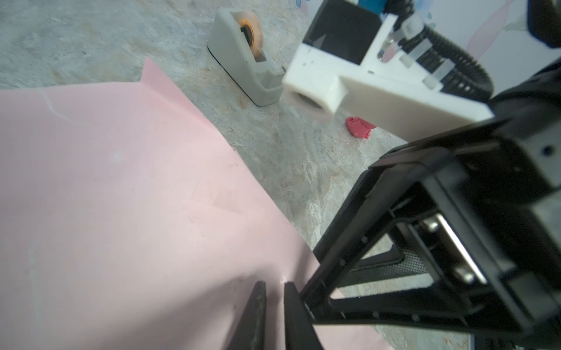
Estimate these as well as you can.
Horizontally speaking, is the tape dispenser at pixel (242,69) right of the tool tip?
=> no
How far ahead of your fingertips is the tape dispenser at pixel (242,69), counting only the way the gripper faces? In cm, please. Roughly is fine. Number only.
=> 23
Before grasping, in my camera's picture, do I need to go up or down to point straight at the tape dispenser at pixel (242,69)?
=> up
